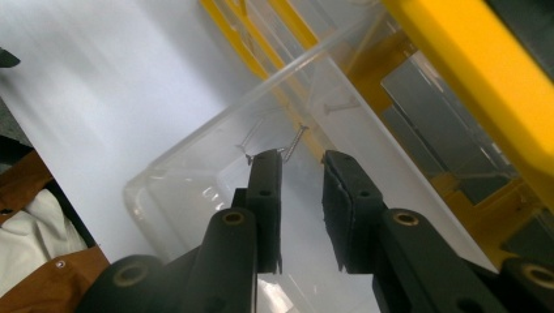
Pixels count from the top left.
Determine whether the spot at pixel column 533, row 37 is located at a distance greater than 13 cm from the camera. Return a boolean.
False
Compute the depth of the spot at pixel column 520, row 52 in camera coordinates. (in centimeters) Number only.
7.0
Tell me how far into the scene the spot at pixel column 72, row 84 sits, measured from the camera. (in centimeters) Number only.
39.3
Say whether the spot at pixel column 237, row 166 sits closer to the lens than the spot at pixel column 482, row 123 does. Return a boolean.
False
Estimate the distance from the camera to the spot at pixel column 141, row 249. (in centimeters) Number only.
37.2
